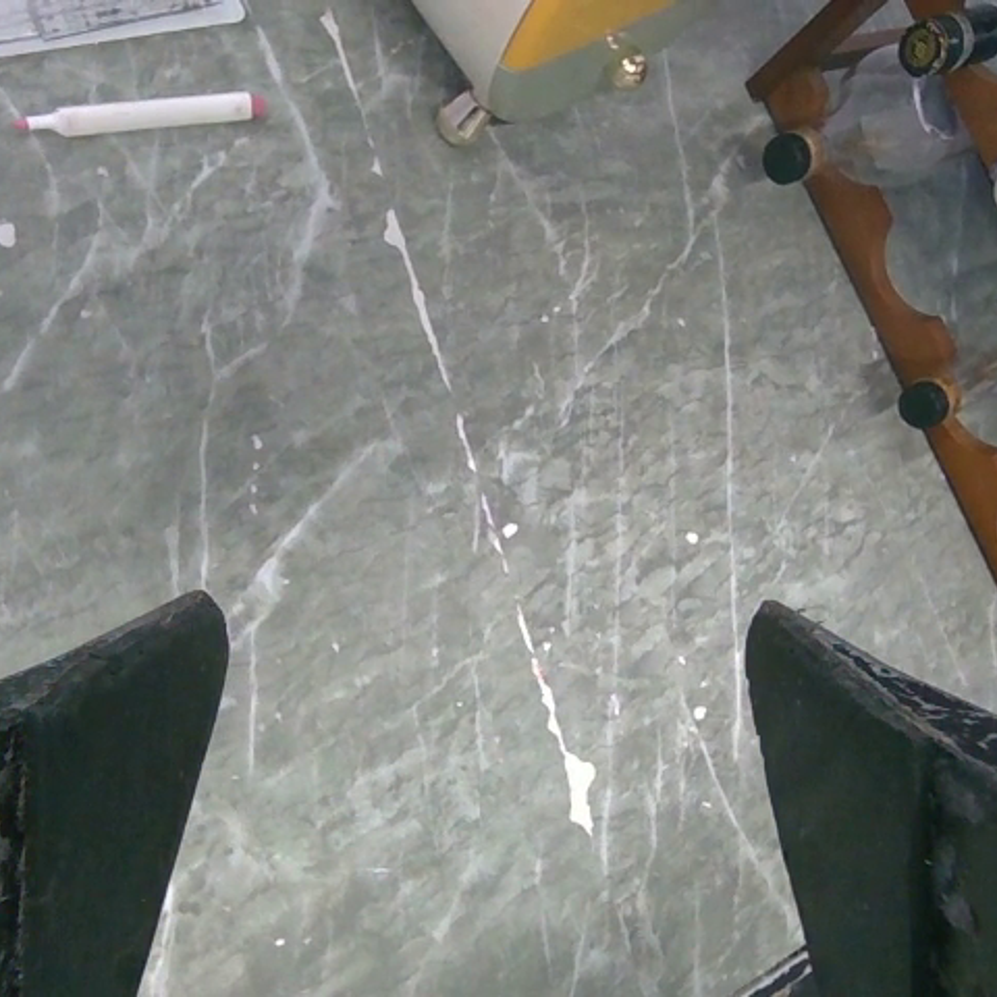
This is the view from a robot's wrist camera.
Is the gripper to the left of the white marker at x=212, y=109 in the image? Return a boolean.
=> False
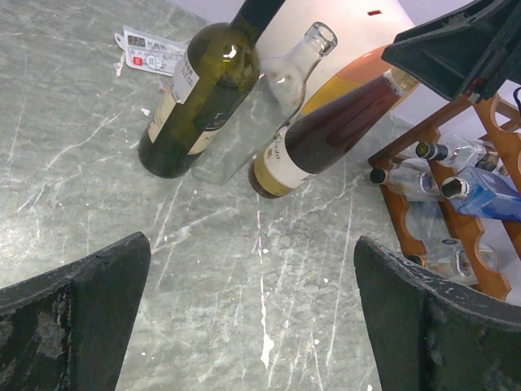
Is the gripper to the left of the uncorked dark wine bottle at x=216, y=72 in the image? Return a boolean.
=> False
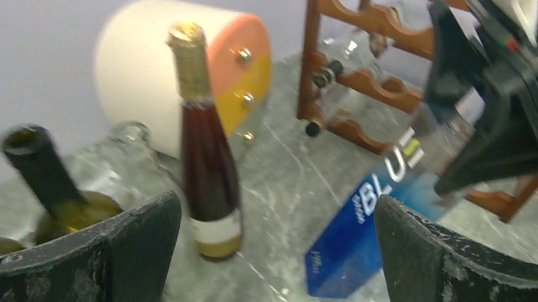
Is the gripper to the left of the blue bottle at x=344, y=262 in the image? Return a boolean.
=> True
